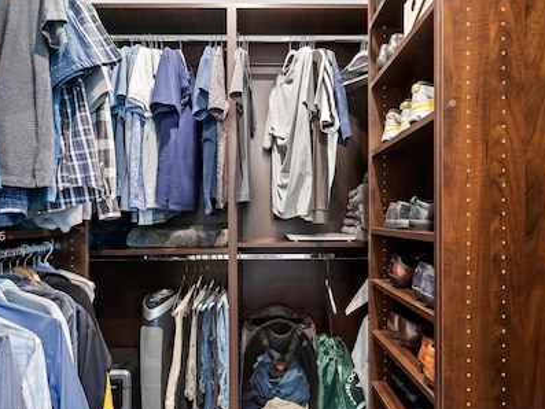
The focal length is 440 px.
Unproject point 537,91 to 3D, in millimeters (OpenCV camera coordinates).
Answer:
(615, -260, 1060)

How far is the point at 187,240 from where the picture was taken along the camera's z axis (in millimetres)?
2031

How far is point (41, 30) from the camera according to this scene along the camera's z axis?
3.83 ft

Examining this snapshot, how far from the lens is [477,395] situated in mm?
1009

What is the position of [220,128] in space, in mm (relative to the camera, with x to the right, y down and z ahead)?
(-230, -330, 1984)

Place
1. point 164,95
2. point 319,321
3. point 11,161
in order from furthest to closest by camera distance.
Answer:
point 319,321 > point 164,95 > point 11,161

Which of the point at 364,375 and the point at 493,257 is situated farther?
the point at 364,375

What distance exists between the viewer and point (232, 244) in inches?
77.1

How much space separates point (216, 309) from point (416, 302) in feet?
3.09

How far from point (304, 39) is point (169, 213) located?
41.7 inches

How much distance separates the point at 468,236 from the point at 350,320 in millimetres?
1415

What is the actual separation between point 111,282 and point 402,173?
61.9 inches

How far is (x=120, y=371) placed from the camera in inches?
76.0

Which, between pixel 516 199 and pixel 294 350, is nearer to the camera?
pixel 516 199

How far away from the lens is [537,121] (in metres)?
1.05

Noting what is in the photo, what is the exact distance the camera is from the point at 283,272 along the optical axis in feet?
7.71

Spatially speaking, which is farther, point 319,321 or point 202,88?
point 319,321

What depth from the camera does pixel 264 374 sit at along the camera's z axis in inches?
75.6

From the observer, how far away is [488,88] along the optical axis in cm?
106

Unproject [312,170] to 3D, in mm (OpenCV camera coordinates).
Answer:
(179, -147, 2024)

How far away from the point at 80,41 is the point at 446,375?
131 cm

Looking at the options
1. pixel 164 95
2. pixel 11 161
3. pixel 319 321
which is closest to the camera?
pixel 11 161

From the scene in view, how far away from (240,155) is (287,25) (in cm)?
72
